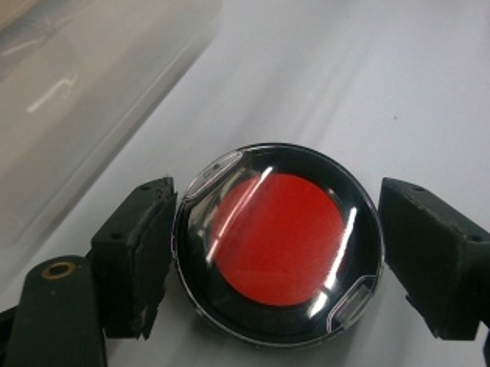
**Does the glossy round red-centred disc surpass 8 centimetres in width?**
no

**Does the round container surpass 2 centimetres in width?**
yes

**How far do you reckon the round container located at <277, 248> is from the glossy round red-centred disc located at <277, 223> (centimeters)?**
0.7 centimetres

